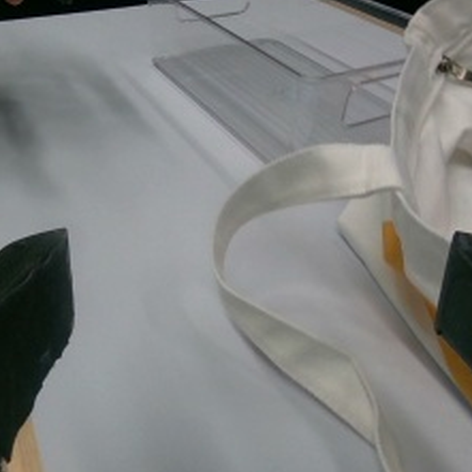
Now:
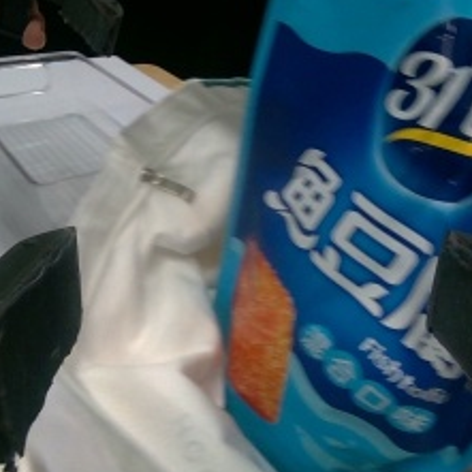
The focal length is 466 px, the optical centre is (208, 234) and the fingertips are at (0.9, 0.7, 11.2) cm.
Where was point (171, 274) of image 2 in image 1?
out of view
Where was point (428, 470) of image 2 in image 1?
out of view
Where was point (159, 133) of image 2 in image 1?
[465, 11]
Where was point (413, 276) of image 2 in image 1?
out of view
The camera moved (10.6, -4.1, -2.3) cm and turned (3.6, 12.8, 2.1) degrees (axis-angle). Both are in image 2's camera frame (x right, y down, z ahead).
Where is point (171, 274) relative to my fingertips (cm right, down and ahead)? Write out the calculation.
Match in image 1: out of view, so can't triangulate
Estimated depth ~ 29.7 cm
Right of the camera = (x - centre x) * depth / focal length = (171 - 208) * 29.7 / 466 = -2.4 cm
Down from the camera = (y - centre y) * depth / focal length = (274 - 234) * 29.7 / 466 = 2.5 cm
From the fingertips = (right, down, depth) - fingertips = (-2.4, 2.5, 29.7) - (0.9, 0.7, 11.2) = (-3.3, 1.8, 18.5) cm
If I closed now, would that point be between the fingertips? no
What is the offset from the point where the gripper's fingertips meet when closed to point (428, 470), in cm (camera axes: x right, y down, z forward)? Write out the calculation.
Match in image 1: out of view, so can't triangulate
Estimated depth ~ 19.3 cm
Right of the camera ~ 9.2 cm
Down from the camera ~ 9.9 cm
From the fingertips = (right, down, depth) - fingertips = (9.2, 9.9, 19.3) - (0.9, 0.7, 11.2) = (8.3, 9.2, 8.1) cm
If I closed now, would that point be between the fingertips? no
